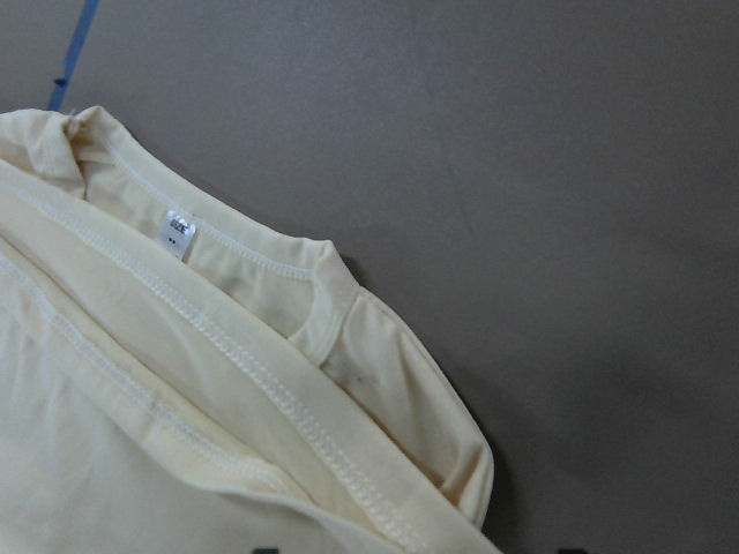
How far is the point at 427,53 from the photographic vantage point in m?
0.195

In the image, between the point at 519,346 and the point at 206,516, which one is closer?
the point at 519,346

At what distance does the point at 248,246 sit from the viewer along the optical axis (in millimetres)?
216

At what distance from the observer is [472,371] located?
0.179 m

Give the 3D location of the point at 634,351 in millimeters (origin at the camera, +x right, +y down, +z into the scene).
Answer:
(79, 23, 159)

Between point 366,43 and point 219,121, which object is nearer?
point 366,43

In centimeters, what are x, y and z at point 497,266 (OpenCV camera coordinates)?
(4.2, -0.3, 17.9)

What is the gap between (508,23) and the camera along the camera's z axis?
0.601 ft

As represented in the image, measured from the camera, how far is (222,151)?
0.233 m

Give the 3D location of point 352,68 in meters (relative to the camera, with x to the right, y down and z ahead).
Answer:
(-0.007, -0.081, 0.208)

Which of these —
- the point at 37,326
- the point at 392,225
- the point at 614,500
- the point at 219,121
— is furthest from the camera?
the point at 37,326

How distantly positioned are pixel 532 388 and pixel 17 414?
256mm

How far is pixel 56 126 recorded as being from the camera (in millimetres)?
255

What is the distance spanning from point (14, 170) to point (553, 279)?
270 mm

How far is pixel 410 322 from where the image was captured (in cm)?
19.0

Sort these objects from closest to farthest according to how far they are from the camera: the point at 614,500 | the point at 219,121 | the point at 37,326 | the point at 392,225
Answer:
the point at 614,500, the point at 392,225, the point at 219,121, the point at 37,326

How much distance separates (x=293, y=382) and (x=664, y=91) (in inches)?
6.02

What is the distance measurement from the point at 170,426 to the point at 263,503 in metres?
0.049

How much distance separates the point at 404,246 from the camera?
19.3 cm

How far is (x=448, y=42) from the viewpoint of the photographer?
19.2cm

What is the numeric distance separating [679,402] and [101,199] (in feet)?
0.852

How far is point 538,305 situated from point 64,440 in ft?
0.729

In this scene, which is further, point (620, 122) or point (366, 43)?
point (366, 43)
